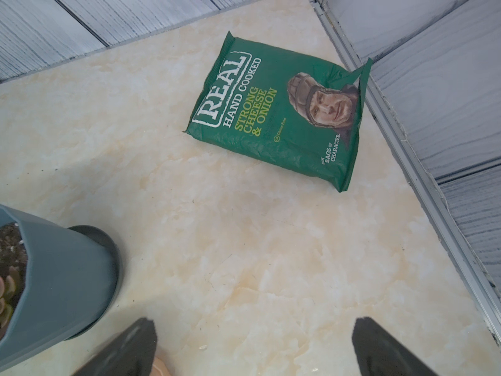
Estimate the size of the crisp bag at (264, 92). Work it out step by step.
Real size ~ 24.3 cm
Edges: (209, 72), (360, 127)
Apparent size = sqrt((360 - 209)**2 + (127 - 72)**2) = 161 px
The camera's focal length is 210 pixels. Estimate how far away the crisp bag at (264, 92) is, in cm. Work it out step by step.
Distance = focal length * real size / apparent size = 210 * 24.3 / 161 = 31.7 cm
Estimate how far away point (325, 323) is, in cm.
24.4
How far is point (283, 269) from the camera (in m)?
0.264
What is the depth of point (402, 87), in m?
0.347
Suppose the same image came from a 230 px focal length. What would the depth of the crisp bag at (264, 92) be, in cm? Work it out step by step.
Distance = focal length * real size / apparent size = 230 * 24.3 / 161 = 34.7 cm
